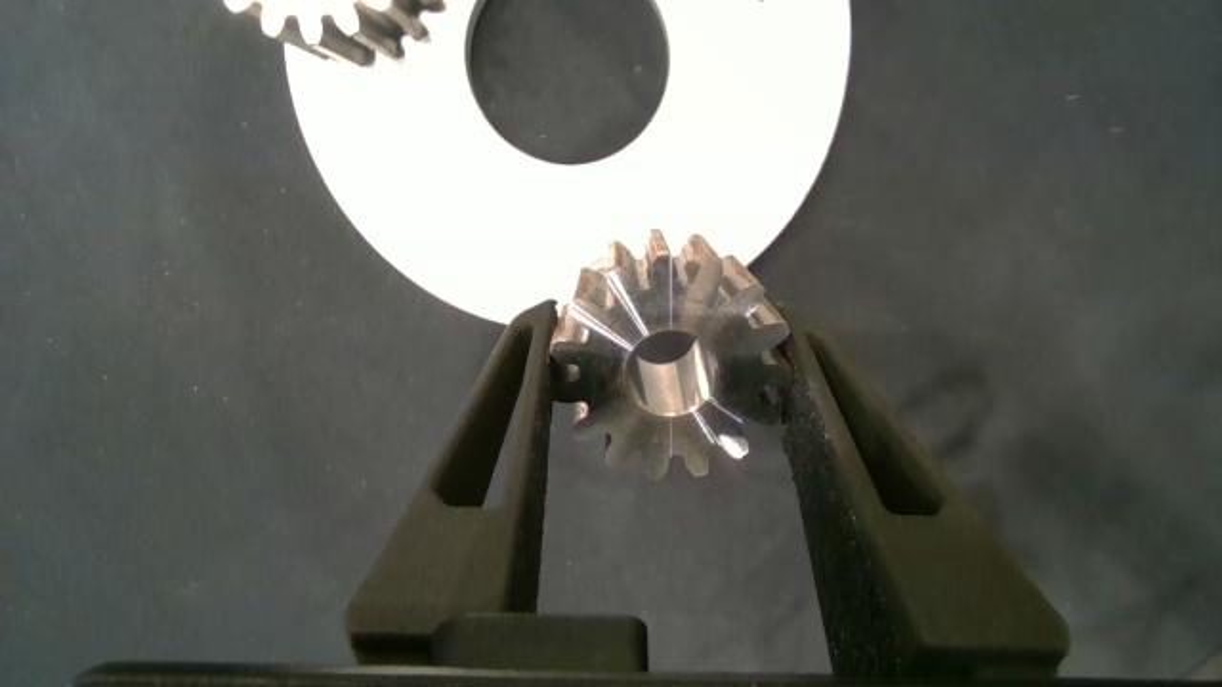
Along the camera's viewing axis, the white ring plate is 6.3 in out.
